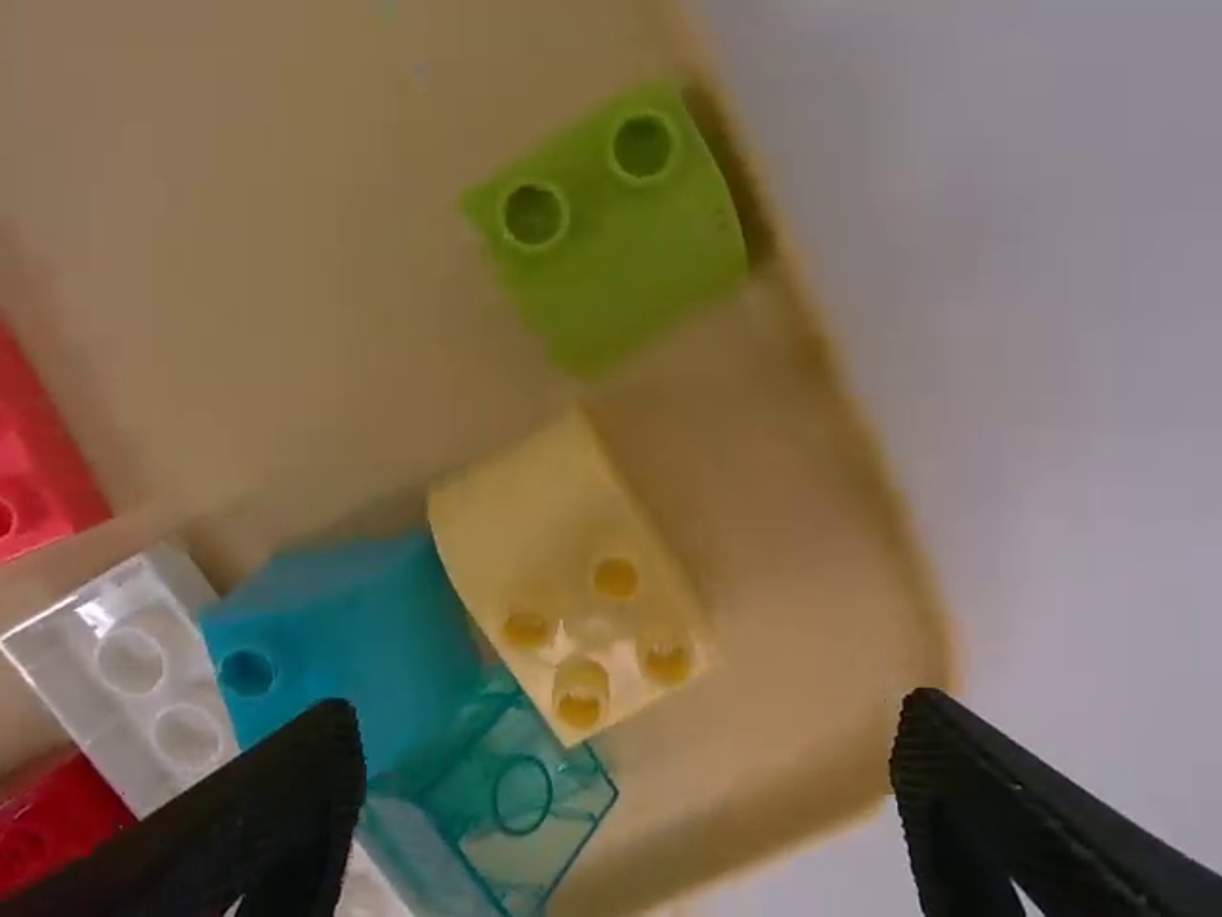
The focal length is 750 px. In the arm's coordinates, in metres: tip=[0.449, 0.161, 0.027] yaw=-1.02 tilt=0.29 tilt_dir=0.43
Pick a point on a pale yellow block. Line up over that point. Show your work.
Pale yellow block: at (545, 554)
Going straight down, the gripper lands at: (623, 641)
Error right in the image ≈ -0.013 m
Error up in the image ≈ 0.015 m
Image right, in the arm's axes = (cos(yaw), sin(yaw)) = (cos(-1.02), sin(-1.02)) = (0.523, -0.852)
Image up, in the arm's axes = (-sin(yaw), cos(yaw)) = (0.852, 0.523)
Move = error right × image right + error up × image up = -0.013 × (0.523, -0.852) + 0.015 × (0.852, 0.523) = (0.006, 0.019) m
Goal = tip + move = (0.449, 0.161) + (0.006, 0.019) = (0.455, 0.180) m
Length of the move = √(0.006² + 0.019²) = 0.01992 m
Lined up before moving (within 0.02 m)? 0.01992 < 0.02, so yes
